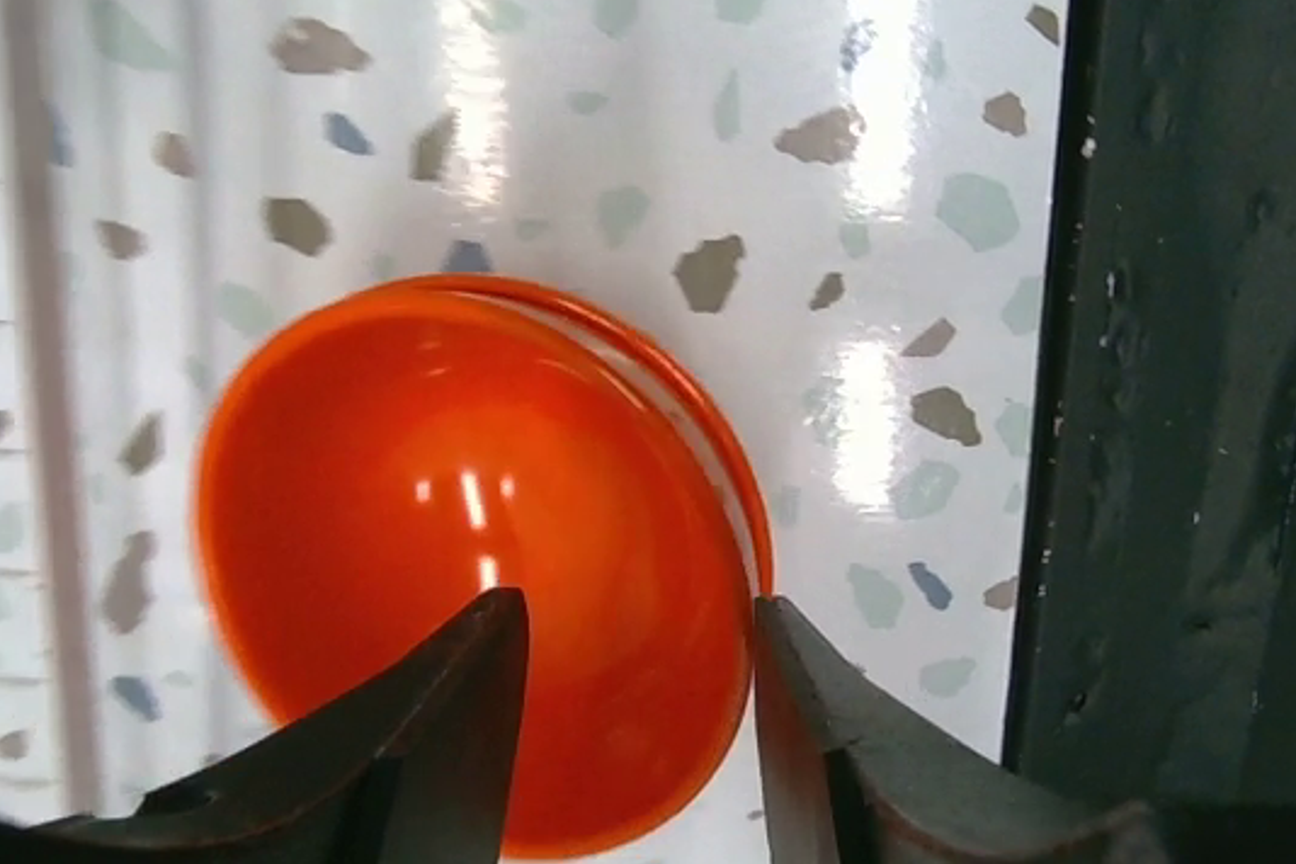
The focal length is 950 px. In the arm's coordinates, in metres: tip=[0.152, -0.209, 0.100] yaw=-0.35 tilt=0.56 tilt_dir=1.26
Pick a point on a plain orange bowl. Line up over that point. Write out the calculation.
Plain orange bowl: pixel (440, 440)
Where the gripper would land: (654, 498)
Gap right in the picture ≈ -0.046 m
Gap up in the picture ≈ 0.011 m
Picture right, in the arm's axes = (cos(yaw), sin(yaw)) = (cos(-0.35), sin(-0.35)) = (0.939, -0.343)
Picture up, in the arm's axes = (-sin(yaw), cos(yaw)) = (0.343, 0.939)
Move = gap right × picture right + gap up × picture up = -0.046 × (0.939, -0.343) + 0.011 × (0.343, 0.939) = (-0.039, 0.026) m
New position = tip + move = (0.152, -0.209) + (-0.039, 0.026) = (0.113, -0.183) m
Length of the move = √((-0.039)² + 0.026²) = 0.047 m
Lined up before the move (within 0.02 m)? 0.047 ≥ 0.02, so no
